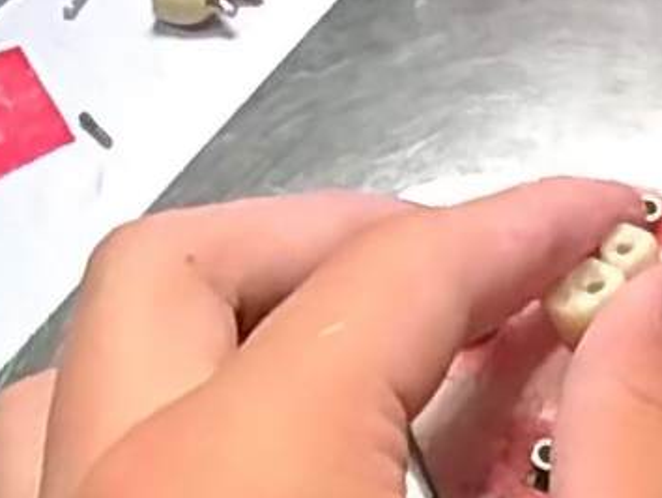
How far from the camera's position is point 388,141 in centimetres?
23.3

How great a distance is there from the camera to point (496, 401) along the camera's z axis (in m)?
0.186

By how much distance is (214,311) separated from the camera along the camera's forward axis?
0.164 m

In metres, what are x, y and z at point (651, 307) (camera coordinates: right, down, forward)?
(0.041, 0.008, 0.169)

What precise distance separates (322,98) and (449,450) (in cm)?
8.1

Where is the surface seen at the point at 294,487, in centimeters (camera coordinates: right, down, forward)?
(-0.3, 2.1, 11.6)

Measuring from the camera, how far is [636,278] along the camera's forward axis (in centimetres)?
17.3

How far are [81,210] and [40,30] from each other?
0.044m

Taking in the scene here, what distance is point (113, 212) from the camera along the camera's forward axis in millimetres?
237

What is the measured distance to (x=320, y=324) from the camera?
0.135 meters

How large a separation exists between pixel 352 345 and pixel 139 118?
0.123m

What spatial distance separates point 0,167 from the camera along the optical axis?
24.5 centimetres

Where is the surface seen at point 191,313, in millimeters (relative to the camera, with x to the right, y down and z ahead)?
(-16, 8, 162)

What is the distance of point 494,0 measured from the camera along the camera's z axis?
0.249 metres

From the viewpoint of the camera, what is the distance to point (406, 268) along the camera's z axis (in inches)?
5.78
